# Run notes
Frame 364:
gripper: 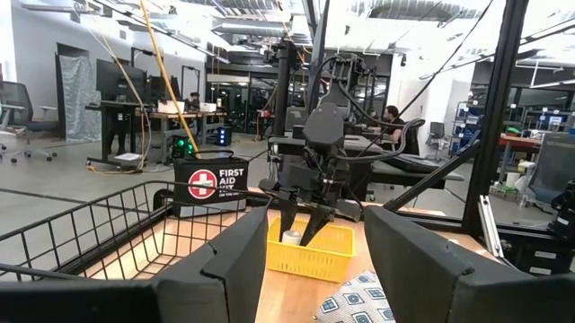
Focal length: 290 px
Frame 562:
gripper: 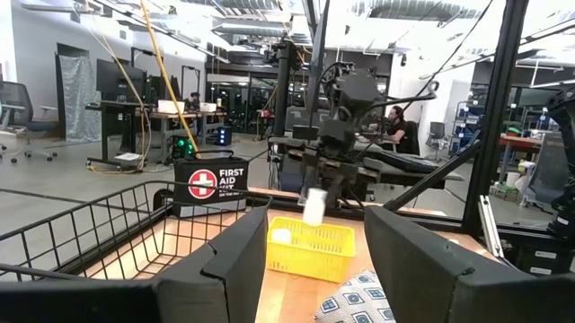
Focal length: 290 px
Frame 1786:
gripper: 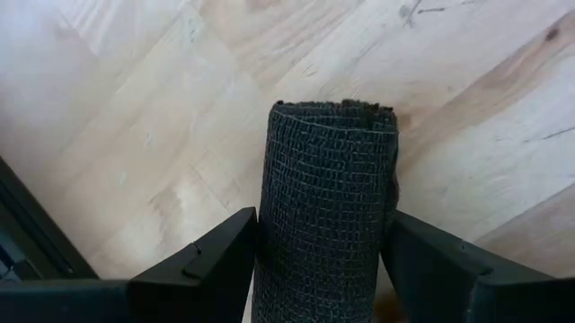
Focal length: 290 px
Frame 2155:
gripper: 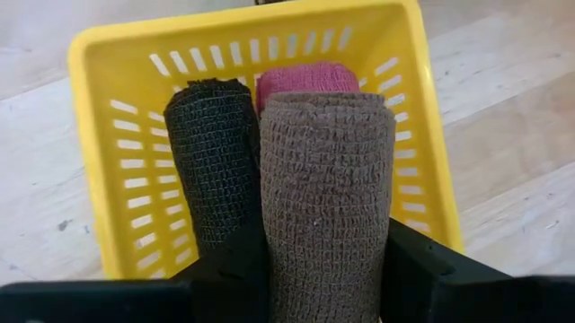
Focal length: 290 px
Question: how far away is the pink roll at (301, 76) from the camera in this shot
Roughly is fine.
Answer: The distance between the lens and the pink roll at (301, 76) is 0.1 metres.

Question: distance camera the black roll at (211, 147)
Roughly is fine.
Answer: The distance between the lens and the black roll at (211, 147) is 0.1 metres.

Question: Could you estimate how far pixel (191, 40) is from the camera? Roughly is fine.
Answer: The scene depth at pixel (191, 40) is 0.1 metres.

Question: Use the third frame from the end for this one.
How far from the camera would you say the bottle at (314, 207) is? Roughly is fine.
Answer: The camera sees the bottle at (314, 207) at a depth of 0.5 metres.

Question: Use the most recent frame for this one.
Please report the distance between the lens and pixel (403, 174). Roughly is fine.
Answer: The z-distance from the camera to pixel (403, 174) is 0.1 metres.

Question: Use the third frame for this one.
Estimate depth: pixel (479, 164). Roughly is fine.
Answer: The z-distance from the camera to pixel (479, 164) is 0.1 metres.

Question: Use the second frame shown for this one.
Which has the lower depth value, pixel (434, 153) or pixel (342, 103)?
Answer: Between pixel (434, 153) and pixel (342, 103), the one more in the foreground is pixel (342, 103).

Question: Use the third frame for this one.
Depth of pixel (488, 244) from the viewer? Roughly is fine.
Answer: Measured from the camera, pixel (488, 244) is 0.1 metres away.

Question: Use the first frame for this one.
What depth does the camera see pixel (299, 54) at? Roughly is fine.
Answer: Looking through the camera, pixel (299, 54) is about 1.3 metres away.

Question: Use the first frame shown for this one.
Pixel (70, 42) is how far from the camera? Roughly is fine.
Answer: The scene depth at pixel (70, 42) is 4.3 metres.

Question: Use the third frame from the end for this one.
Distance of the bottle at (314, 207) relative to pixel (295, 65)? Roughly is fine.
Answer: A string stretched from pixel (295, 65) to the bottle at (314, 207) would measure 0.9 metres.

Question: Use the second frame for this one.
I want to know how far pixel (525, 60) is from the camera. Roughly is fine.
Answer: Measured from the camera, pixel (525, 60) is 4.6 metres away.

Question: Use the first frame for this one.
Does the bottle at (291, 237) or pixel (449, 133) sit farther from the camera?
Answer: Seen from the camera, of the bottle at (291, 237) and pixel (449, 133) the further one is pixel (449, 133).

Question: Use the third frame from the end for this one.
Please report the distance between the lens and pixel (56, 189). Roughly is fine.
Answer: The distance between the lens and pixel (56, 189) is 2.7 metres.

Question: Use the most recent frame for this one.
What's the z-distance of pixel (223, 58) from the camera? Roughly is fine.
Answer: Pixel (223, 58) appears at a camera distance of 0.1 metres.

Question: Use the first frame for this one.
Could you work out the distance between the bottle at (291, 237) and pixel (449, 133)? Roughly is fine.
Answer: Going straight from the bottle at (291, 237) to pixel (449, 133) covers 4.7 metres.

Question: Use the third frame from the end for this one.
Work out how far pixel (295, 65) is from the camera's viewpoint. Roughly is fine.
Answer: Pixel (295, 65) appears at a camera distance of 1.2 metres.

